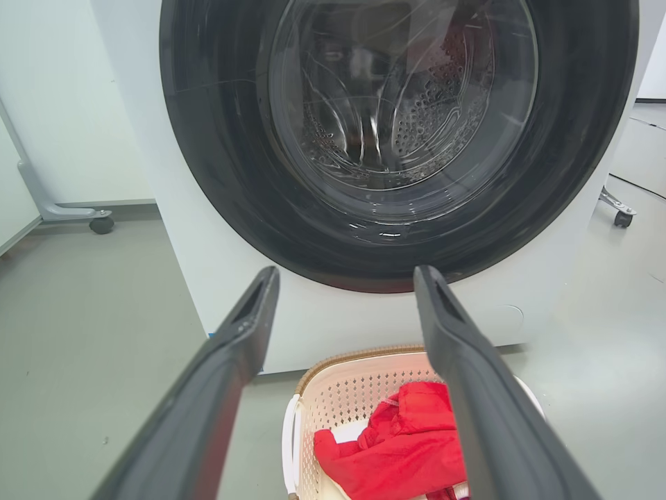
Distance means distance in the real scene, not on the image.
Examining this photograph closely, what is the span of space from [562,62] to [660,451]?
63.9cm

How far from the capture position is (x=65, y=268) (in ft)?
3.00

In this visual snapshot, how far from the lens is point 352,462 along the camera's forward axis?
16.02 inches

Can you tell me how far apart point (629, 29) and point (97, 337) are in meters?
0.96

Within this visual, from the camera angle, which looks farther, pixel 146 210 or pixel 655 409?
pixel 146 210

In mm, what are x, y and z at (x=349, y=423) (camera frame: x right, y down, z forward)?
(26, 265, 504)

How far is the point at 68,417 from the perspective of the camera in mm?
553

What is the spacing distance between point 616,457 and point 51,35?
152.6 centimetres

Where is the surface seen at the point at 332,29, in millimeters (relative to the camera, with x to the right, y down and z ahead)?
(0, -223, 350)

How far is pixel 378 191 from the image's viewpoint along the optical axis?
1.461ft

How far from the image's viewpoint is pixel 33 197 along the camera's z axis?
1076 mm

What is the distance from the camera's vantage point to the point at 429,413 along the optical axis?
446 millimetres

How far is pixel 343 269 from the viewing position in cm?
43.3

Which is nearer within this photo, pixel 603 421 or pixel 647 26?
pixel 647 26

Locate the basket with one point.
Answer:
(346, 389)

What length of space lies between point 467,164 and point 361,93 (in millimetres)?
162

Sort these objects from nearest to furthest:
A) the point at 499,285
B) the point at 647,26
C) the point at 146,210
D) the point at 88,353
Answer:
the point at 647,26, the point at 499,285, the point at 88,353, the point at 146,210

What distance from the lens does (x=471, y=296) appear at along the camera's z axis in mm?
512
